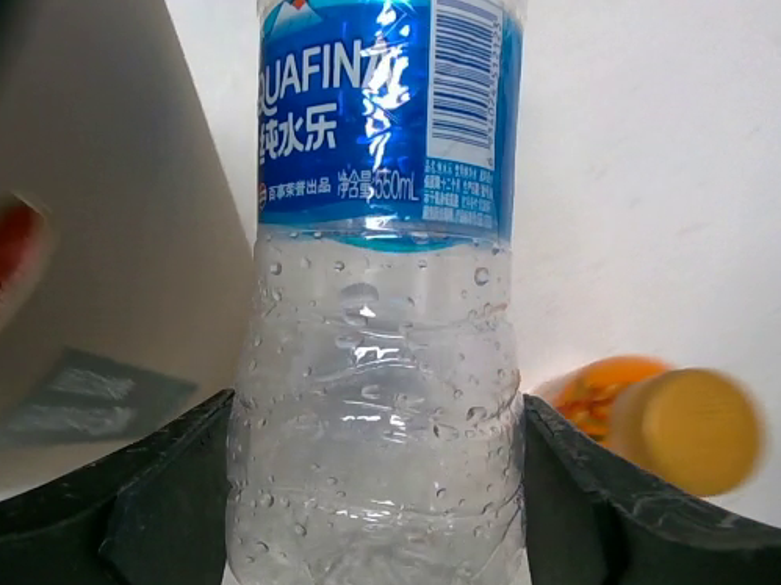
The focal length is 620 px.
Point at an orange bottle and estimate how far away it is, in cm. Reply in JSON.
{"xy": [687, 424], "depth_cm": 18.1}
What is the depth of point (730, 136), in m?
0.332
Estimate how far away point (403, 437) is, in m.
0.118
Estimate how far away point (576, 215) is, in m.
0.318
